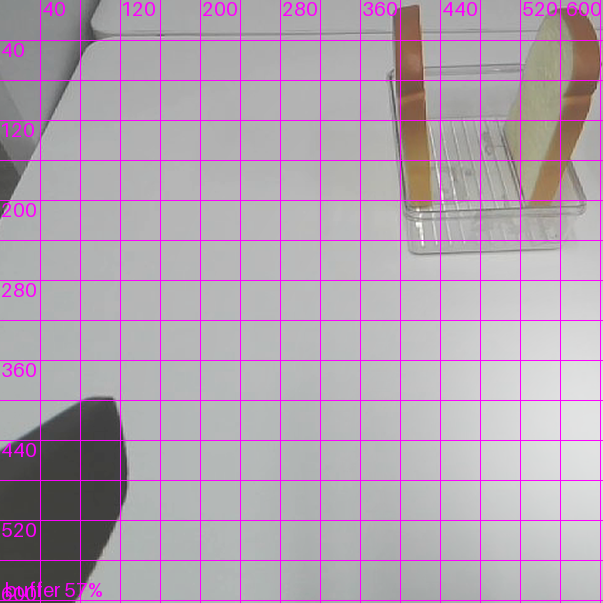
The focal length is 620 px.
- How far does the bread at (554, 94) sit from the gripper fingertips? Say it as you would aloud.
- Forty centimetres
